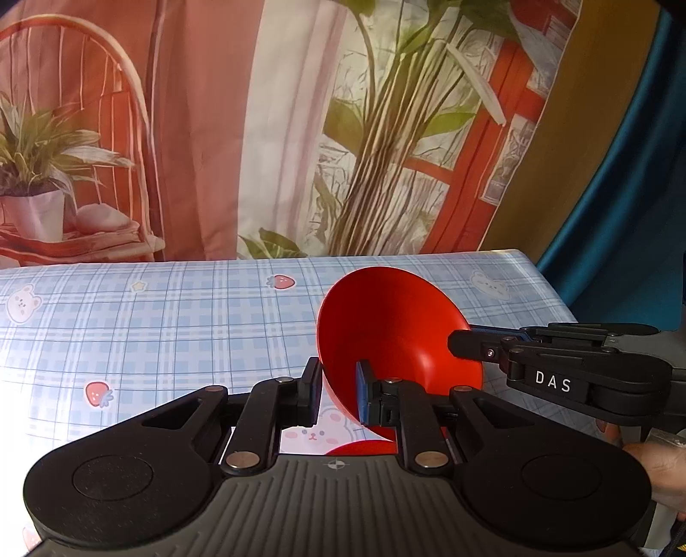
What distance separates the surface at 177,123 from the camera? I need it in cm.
30.8
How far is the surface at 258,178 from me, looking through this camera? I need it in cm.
39.1
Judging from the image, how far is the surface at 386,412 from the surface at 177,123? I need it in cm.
37.4
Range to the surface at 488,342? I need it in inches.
7.5
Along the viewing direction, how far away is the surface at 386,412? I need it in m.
0.103
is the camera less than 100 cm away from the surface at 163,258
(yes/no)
Yes
